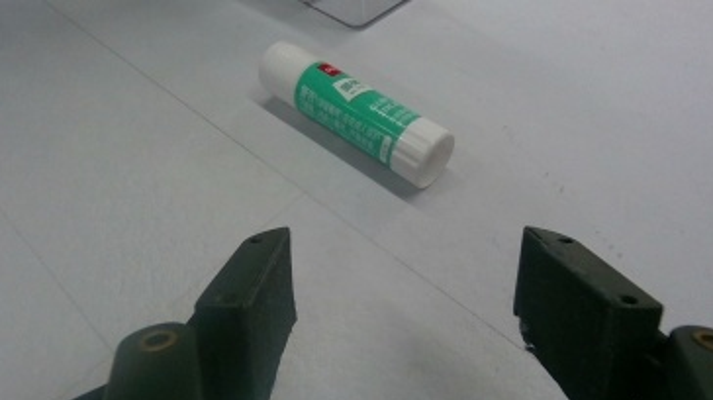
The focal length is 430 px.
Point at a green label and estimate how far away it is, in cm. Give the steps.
Pixel: (367, 118)
Edges: (337, 133), (365, 86)
Size in the image = √((365 - 337)² + (133 - 86)²) = 55 px
Physical size ≈ 2.3 cm
Depth = focal length · physical size / size in the image = 430 · 2.3 / 55 = 18.0 cm
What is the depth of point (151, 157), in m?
0.197
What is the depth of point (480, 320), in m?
0.150
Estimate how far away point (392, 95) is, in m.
0.214
